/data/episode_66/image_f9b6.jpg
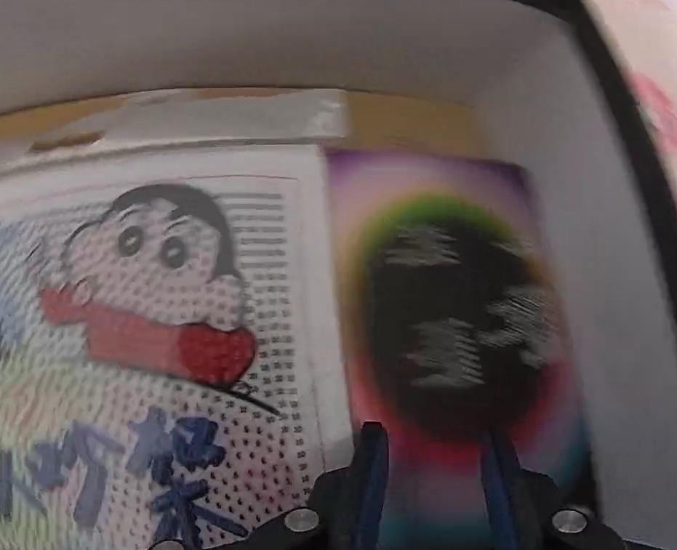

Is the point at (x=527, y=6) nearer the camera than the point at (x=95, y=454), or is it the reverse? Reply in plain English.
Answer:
Of the point at (x=527, y=6) and the point at (x=95, y=454), nearest the camera position is the point at (x=95, y=454).
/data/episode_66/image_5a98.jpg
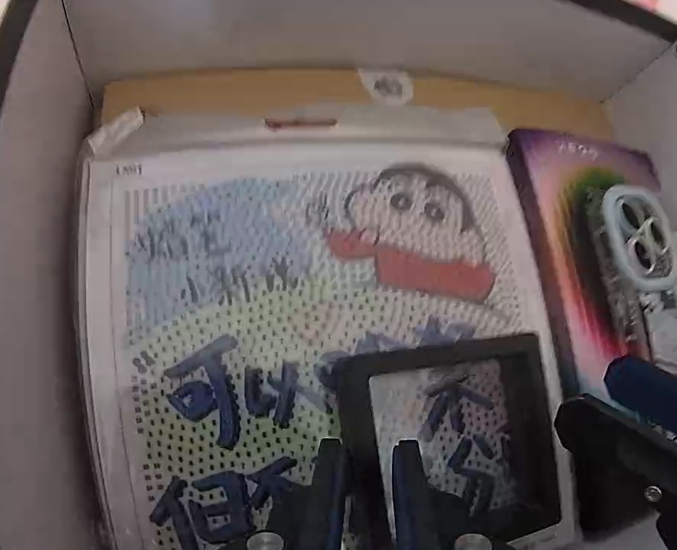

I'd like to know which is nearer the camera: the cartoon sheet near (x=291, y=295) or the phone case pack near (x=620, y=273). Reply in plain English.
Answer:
In the comparison between the cartoon sheet near (x=291, y=295) and the phone case pack near (x=620, y=273), the closer to the camera is the cartoon sheet.
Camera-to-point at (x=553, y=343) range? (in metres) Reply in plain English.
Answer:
The point at (x=553, y=343) is at a depth of 0.168 meters.
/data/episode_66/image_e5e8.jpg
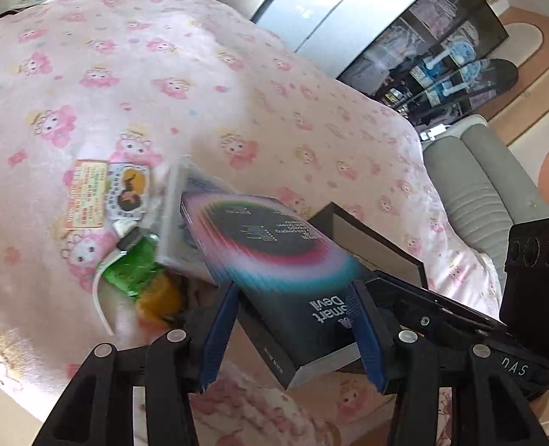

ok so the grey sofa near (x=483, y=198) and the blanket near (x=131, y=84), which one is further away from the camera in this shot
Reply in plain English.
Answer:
In this photo, of the grey sofa near (x=483, y=198) and the blanket near (x=131, y=84), the more distant one is the grey sofa.
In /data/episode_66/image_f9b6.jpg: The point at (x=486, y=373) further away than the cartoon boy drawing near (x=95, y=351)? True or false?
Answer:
True.
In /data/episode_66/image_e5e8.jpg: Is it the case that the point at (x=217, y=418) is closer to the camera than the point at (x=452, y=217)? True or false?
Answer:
True.
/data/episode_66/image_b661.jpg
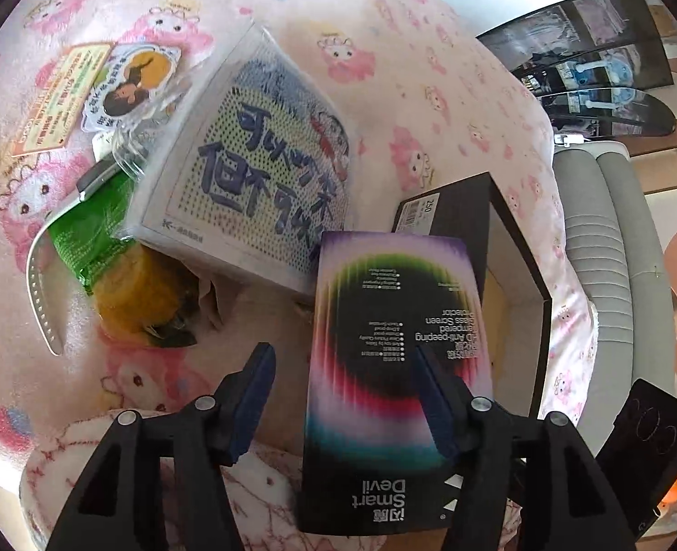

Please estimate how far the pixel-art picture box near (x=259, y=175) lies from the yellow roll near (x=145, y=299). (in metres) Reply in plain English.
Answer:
The actual distance between the pixel-art picture box near (x=259, y=175) and the yellow roll near (x=145, y=299) is close to 0.090 meters.
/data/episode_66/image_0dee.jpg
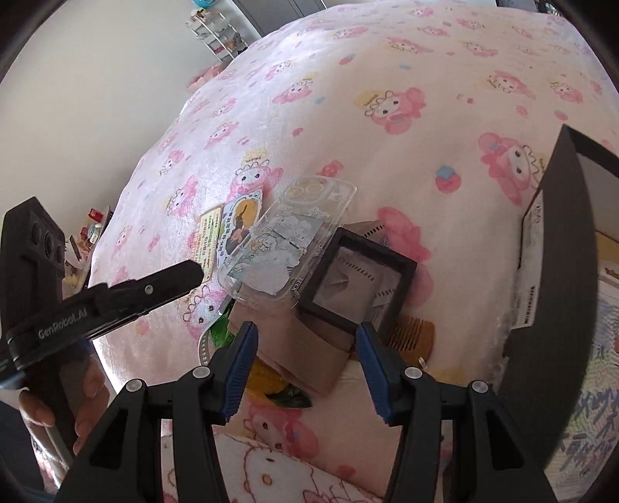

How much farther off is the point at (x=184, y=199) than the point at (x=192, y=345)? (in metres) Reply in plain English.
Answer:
The distance from the camera to the point at (x=184, y=199) minus the distance to the point at (x=192, y=345) comes out to 0.102 meters.
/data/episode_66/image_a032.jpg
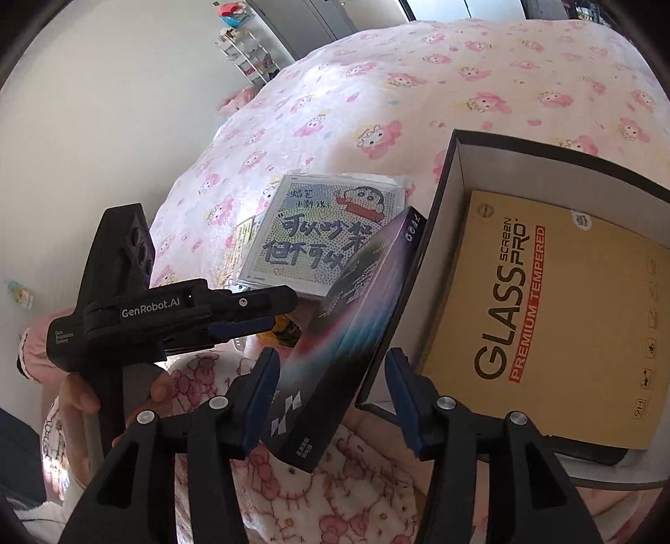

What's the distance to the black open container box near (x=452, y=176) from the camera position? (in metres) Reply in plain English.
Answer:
The range from the camera to the black open container box near (x=452, y=176) is 0.182 meters.
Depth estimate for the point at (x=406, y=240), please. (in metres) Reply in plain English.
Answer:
Measured from the camera, the point at (x=406, y=240) is 0.170 meters away.
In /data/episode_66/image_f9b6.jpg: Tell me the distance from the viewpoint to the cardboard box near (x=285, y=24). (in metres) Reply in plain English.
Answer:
The cardboard box near (x=285, y=24) sits 0.139 meters from the camera.
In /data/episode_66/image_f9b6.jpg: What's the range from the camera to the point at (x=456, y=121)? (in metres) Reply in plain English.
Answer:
From the lens, the point at (x=456, y=121) is about 0.204 meters away.
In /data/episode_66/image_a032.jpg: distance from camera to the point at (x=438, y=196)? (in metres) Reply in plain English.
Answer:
Relative to the camera, the point at (x=438, y=196) sits at a depth of 0.170 meters.
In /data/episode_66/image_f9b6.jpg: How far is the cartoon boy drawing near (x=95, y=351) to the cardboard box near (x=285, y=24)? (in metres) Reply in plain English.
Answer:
Measured point to point, the cartoon boy drawing near (x=95, y=351) and the cardboard box near (x=285, y=24) are 0.121 meters apart.
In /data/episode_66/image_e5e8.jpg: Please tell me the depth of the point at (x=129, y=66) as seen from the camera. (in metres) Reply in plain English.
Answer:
The camera's distance to the point at (x=129, y=66) comes out to 0.418 meters.
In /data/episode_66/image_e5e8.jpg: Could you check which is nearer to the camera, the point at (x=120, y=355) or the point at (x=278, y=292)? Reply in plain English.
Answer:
Between the point at (x=120, y=355) and the point at (x=278, y=292), the one closer to the camera is the point at (x=120, y=355).
